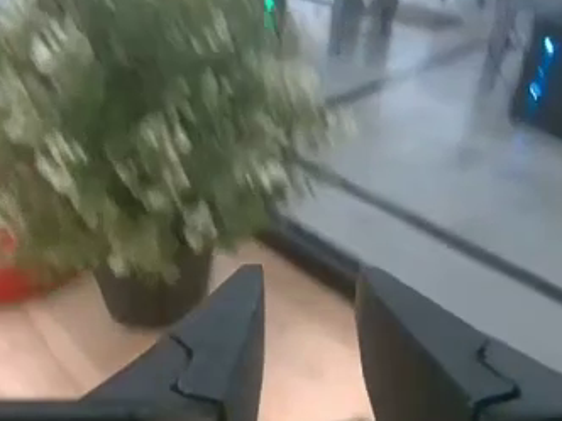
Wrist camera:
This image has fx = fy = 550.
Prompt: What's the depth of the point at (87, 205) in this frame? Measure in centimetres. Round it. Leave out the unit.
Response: 21

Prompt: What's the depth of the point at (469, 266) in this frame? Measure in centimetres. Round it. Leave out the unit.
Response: 166

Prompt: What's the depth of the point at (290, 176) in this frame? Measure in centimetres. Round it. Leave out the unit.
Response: 23

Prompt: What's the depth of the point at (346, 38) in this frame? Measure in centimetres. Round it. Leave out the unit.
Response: 337

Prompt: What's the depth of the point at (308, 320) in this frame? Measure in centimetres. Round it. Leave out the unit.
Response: 34

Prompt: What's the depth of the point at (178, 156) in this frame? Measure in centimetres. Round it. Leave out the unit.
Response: 21

